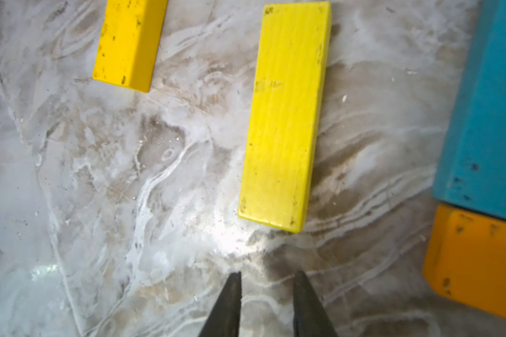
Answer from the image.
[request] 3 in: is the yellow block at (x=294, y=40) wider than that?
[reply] no
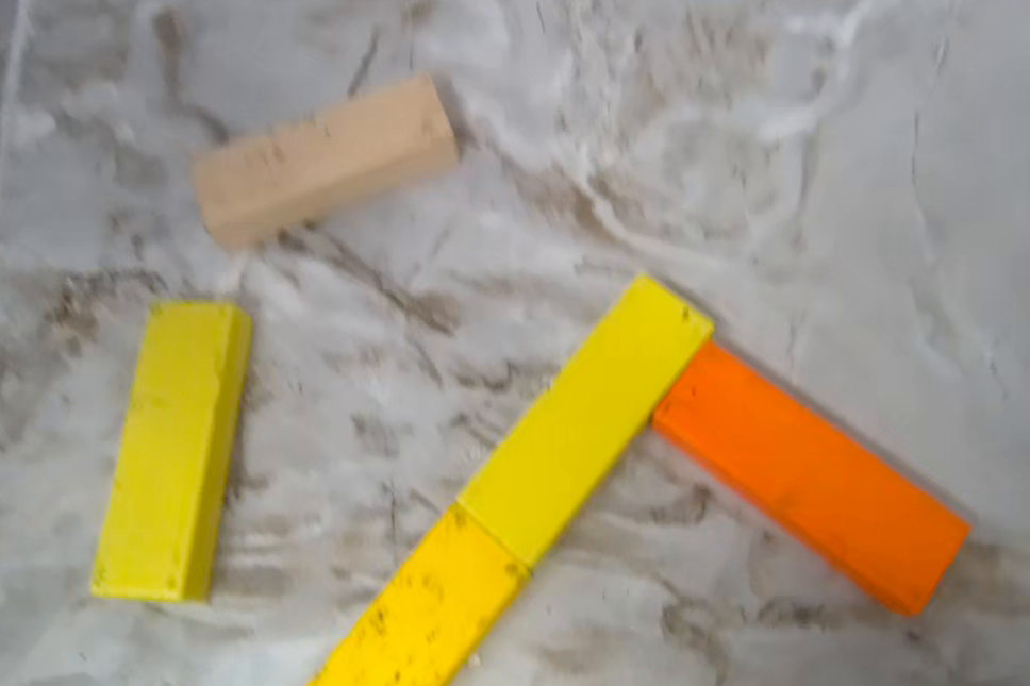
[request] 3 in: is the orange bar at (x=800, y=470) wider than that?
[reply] no
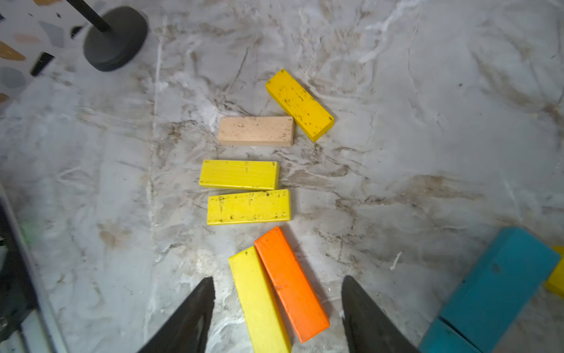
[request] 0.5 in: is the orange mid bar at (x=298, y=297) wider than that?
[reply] yes
